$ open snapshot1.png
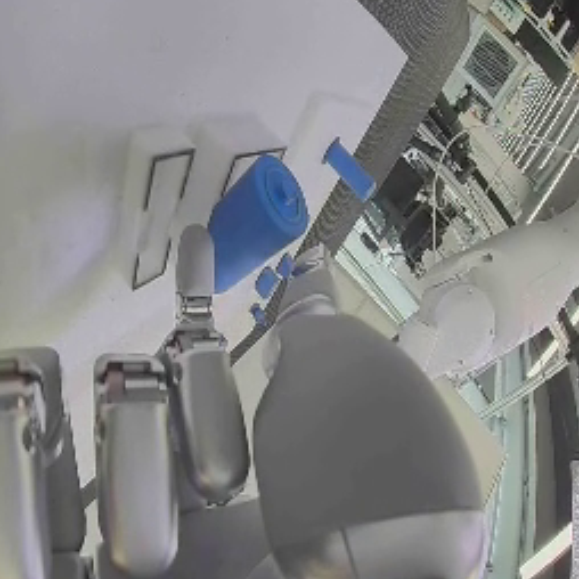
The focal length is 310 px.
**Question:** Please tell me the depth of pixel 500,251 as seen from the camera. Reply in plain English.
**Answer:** The depth is 0.321 m.

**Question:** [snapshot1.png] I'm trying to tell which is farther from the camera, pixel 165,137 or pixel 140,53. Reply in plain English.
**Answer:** The more distant is pixel 165,137.

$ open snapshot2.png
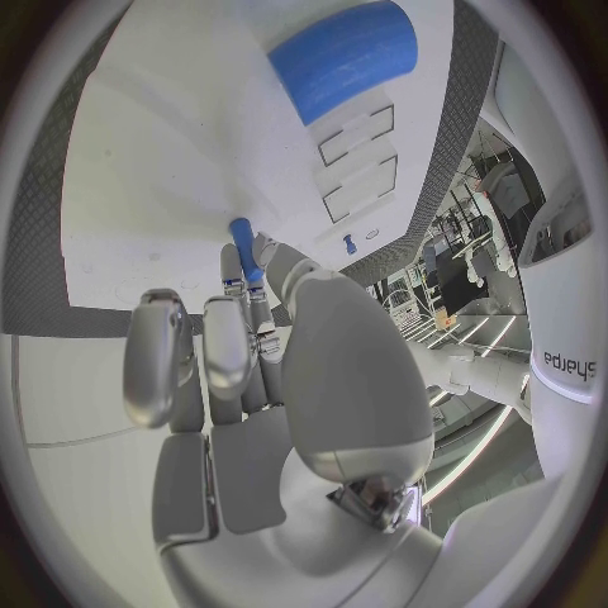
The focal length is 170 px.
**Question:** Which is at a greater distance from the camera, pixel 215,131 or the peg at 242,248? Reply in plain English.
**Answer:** The peg at 242,248 lies farther out.

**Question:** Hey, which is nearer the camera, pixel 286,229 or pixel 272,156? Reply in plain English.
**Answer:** Pixel 272,156.

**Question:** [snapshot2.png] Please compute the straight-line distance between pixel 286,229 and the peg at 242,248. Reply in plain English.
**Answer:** roughly 0.060 m

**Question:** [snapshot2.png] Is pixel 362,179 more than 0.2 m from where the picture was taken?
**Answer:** no

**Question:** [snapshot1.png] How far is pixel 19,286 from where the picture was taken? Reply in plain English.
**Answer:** Looks like 0.082 m.

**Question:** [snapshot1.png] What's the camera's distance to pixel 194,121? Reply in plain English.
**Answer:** Close to 0.113 m.

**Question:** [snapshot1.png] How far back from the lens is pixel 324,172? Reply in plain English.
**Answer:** I'd estimate 0.276 m.

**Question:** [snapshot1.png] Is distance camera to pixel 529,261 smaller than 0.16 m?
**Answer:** no

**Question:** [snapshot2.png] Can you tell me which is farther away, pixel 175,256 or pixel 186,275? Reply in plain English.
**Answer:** Pixel 186,275, it's more distant.

